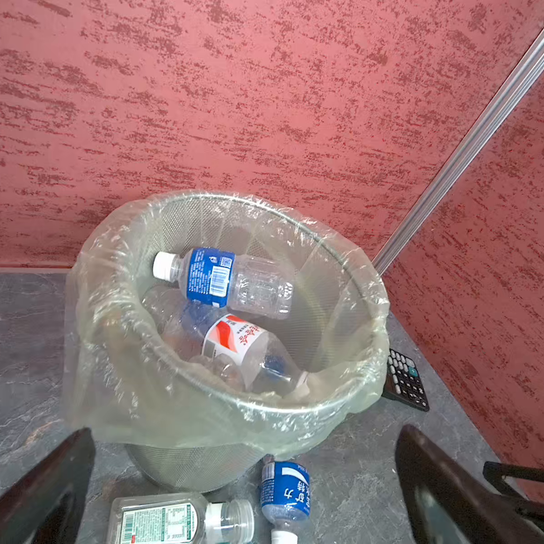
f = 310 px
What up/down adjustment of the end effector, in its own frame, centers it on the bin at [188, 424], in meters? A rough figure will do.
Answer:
0.09 m down
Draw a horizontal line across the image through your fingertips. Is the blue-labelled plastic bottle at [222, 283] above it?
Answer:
yes
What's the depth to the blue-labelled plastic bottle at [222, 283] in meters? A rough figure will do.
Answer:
approx. 0.35 m
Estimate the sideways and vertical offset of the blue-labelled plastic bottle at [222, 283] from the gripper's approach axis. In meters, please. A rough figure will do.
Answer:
0.02 m to the left, 0.08 m down
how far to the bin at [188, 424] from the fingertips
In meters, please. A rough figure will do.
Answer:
approx. 0.13 m
